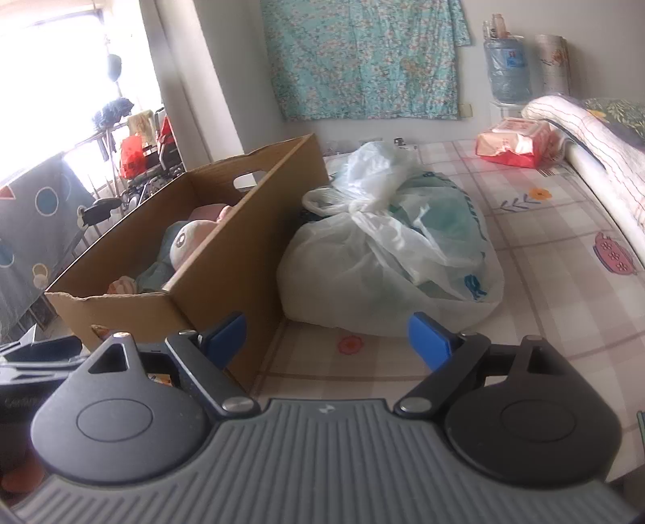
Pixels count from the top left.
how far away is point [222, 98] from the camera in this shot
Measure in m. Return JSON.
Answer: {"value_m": 1.57}
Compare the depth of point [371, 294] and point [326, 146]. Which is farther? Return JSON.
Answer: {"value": "point [326, 146]"}
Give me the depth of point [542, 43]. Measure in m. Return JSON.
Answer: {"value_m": 1.05}
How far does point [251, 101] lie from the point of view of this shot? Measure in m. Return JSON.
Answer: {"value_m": 1.78}
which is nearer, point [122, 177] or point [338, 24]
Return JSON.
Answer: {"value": "point [338, 24]"}
